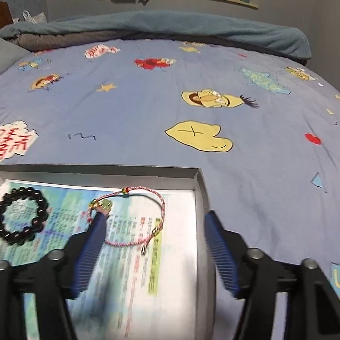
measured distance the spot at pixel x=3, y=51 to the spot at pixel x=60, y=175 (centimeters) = 104.3
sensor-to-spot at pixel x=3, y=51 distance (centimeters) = 61.6
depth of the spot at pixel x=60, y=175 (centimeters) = 21.1
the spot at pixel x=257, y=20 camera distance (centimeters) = 148.5
